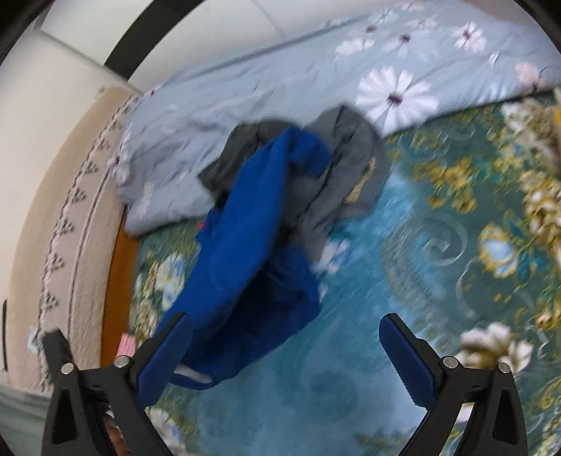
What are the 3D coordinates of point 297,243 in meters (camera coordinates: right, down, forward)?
(0.031, 0.029, 0.415)

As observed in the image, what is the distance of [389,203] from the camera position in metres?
0.38

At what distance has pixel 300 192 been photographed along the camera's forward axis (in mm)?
408

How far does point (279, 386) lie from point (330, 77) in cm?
75.4

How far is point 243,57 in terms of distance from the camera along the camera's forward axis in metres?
0.83

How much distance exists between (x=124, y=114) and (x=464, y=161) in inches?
61.80

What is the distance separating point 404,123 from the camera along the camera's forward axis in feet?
1.25

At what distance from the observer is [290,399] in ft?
1.06

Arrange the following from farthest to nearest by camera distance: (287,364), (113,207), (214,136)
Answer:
(113,207), (214,136), (287,364)

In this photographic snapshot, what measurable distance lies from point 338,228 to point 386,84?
1.226 ft

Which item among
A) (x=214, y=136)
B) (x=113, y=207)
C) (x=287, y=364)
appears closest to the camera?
(x=287, y=364)

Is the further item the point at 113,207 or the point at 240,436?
the point at 113,207

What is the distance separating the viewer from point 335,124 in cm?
41.6

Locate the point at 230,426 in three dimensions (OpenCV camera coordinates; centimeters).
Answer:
(-11.5, 44.1, 35.2)

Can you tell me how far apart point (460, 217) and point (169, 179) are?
0.84 m

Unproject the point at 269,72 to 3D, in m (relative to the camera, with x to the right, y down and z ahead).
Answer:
(-0.045, -0.600, 0.718)

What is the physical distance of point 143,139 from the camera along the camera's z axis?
757 mm

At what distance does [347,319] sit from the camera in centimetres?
34.7

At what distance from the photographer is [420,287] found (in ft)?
0.97

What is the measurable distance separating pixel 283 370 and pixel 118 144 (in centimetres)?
124.8

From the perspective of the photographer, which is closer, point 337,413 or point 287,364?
point 337,413

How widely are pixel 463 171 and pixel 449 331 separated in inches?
11.02

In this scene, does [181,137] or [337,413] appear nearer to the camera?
[337,413]
